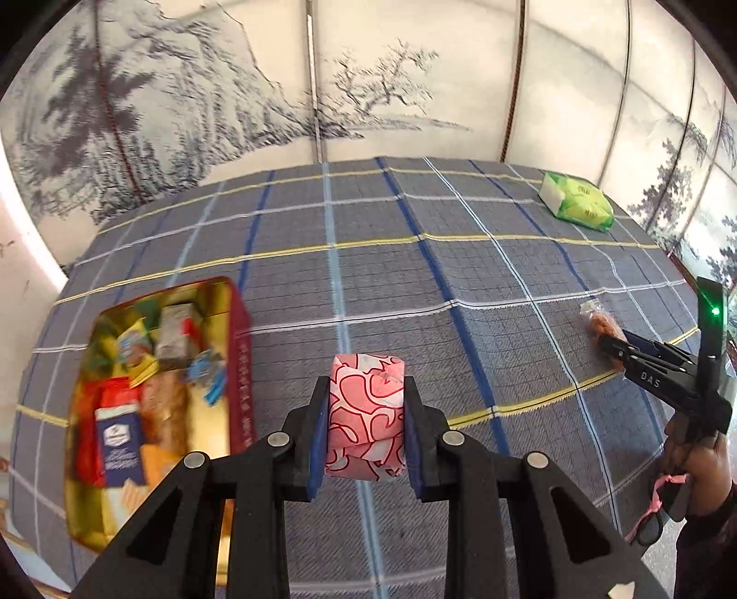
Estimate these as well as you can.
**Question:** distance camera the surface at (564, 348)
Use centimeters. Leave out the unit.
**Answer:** 23.2

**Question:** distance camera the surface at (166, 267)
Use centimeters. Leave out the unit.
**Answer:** 31.5

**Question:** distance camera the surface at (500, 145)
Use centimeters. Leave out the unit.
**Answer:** 61.3

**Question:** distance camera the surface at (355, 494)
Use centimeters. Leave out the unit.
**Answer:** 16.4

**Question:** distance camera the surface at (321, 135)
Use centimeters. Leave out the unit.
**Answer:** 57.1

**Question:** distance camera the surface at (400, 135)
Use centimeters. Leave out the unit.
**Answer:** 59.0

